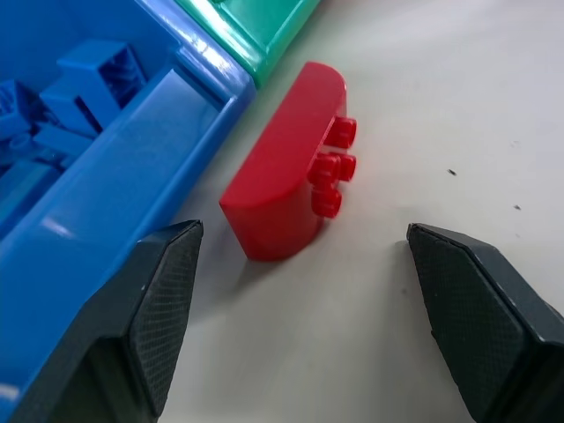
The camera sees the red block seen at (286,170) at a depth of 0.092 m.
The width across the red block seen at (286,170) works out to 0.028 m.
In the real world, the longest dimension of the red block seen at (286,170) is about 0.059 m.
